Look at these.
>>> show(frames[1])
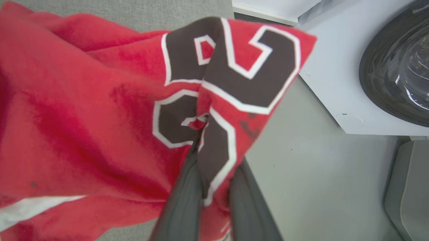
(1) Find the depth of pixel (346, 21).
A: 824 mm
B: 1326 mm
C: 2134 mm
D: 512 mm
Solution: D
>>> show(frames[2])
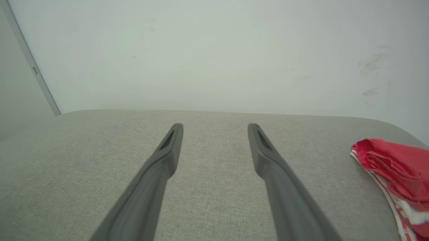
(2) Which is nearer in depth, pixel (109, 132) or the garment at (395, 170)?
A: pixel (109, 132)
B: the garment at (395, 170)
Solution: B
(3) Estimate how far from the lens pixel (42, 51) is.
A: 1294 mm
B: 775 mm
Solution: B
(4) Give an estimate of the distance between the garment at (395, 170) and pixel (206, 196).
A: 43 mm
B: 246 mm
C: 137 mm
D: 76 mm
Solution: B
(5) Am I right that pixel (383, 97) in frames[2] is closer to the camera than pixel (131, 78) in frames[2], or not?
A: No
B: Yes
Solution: B
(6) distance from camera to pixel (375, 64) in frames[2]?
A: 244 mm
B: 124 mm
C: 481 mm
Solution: C
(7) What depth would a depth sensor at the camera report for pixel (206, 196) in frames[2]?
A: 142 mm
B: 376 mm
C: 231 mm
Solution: C
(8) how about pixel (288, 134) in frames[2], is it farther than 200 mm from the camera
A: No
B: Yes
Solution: B
